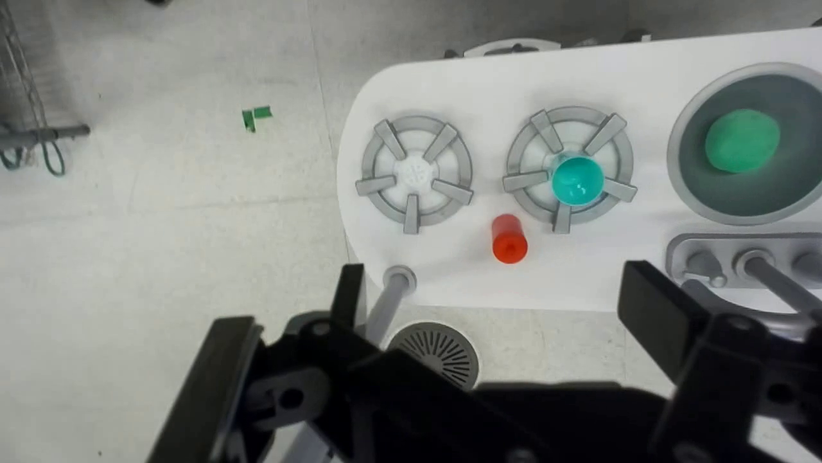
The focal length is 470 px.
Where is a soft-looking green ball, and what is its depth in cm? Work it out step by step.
Position in the image: (742, 141)
Edges: (742, 108), (742, 173)
Apparent size = 173 - 108 = 65 px
True size ≈ 6.9 cm
Distance from the camera = focal length * true size / apparent size = 470 * 6.9 / 65 = 49.9 cm
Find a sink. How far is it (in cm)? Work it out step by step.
Position in the image: (693, 173)
Edges: (744, 68), (744, 224)
Apparent size = 224 - 68 = 156 px
True size ≈ 17.0 cm
Distance from the camera = focal length * true size / apparent size = 470 * 17.0 / 156 = 51.2 cm
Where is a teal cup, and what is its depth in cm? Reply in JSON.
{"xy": [577, 181], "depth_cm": 49.9}
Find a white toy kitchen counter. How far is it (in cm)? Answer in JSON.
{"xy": [482, 78], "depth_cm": 54.1}
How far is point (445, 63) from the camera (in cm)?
54.3
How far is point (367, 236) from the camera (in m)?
0.634
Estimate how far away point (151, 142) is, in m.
1.170
